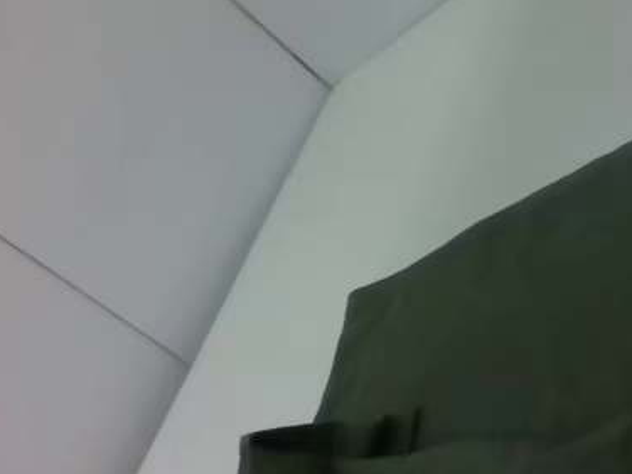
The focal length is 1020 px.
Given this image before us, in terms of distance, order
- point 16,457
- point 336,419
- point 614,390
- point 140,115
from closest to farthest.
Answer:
point 614,390 < point 336,419 < point 16,457 < point 140,115

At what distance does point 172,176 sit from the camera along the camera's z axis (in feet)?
3.487

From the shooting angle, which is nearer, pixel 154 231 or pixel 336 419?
pixel 336 419

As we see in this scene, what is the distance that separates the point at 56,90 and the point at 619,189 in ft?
1.996

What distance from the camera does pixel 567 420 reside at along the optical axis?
48.6 cm

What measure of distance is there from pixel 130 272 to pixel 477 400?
0.528 meters

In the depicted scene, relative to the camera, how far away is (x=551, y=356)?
531 millimetres

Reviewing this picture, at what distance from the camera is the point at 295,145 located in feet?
3.815

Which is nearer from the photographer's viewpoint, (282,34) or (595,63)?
(595,63)

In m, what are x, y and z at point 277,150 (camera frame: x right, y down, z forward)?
(-0.043, -0.096, 1.147)

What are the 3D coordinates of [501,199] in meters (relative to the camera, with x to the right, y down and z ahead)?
(0.128, -0.026, 0.699)

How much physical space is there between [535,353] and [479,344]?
0.185ft

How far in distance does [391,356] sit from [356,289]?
0.126 meters

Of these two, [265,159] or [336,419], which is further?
[265,159]

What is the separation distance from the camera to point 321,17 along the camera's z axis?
1132mm

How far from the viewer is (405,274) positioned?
74.2 centimetres

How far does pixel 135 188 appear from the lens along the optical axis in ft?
3.397

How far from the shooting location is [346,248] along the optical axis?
2.851 feet

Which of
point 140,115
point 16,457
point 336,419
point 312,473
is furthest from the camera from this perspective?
point 140,115

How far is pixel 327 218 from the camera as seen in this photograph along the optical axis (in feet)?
3.122

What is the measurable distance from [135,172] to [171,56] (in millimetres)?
137

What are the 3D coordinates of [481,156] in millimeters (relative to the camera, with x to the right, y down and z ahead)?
(126, -62, 770)

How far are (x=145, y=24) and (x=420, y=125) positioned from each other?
337 mm
